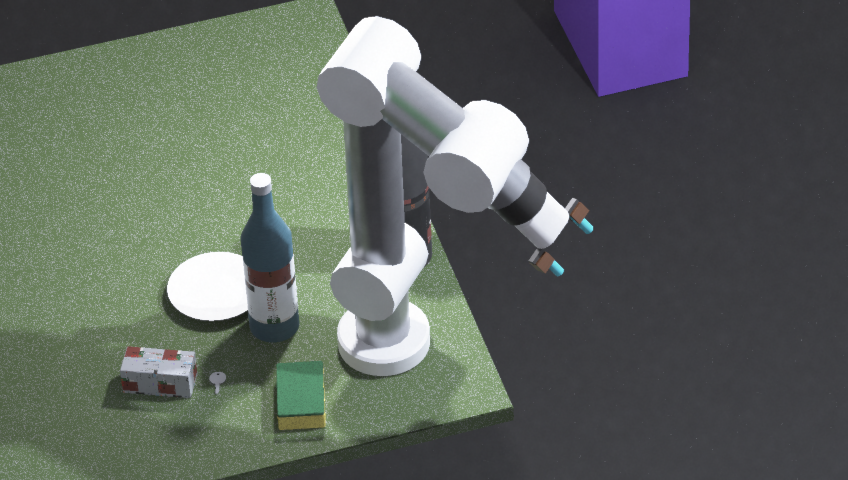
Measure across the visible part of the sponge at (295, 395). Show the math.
Real size ≈ 6.9 cm
Edge pixels: (277, 396), (324, 394)
Size in pixels = √((324 - 277)² + (396 - 394)²) = 47 px
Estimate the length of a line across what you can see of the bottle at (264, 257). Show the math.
Real size ≈ 7.2 cm
Edge pixels: (243, 260), (292, 255)
Size in pixels = √((292 - 243)² + (260 - 255)²) = 49 px
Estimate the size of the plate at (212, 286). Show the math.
Real size ≈ 11.9 cm
Edge pixels: (167, 291), (244, 283)
Size in pixels = √((244 - 167)² + (291 - 283)²) = 77 px
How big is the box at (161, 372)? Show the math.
Real size ≈ 11.3 cm
Edge pixels: (120, 369), (196, 375)
Size in pixels = √((196 - 120)² + (375 - 369)²) = 76 px
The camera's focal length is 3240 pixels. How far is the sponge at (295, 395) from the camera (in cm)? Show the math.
Distance = focal length × real size / size in pixels = 3240 × 6.9 / 47 = 475.7 cm
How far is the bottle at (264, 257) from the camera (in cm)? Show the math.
Distance = focal length × real size / size in pixels = 3240 × 7.2 / 49 = 476.1 cm
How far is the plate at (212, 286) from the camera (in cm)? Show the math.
Distance = focal length × real size / size in pixels = 3240 × 11.9 / 77 = 500.7 cm
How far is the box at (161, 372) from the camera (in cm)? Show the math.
Distance = focal length × real size / size in pixels = 3240 × 11.3 / 76 = 481.7 cm
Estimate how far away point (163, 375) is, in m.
4.79
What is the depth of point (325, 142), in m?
5.21
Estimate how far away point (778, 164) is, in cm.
612.2
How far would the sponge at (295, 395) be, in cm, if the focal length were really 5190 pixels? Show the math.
Distance = focal length × real size / size in pixels = 5190 × 6.9 / 47 = 761.9 cm
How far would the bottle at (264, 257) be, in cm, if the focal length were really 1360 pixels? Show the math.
Distance = focal length × real size / size in pixels = 1360 × 7.2 / 49 = 199.8 cm
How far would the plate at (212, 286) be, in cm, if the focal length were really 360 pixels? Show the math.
Distance = focal length × real size / size in pixels = 360 × 11.9 / 77 = 55.6 cm
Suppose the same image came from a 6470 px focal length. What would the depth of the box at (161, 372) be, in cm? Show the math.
Distance = focal length × real size / size in pixels = 6470 × 11.3 / 76 = 962.0 cm
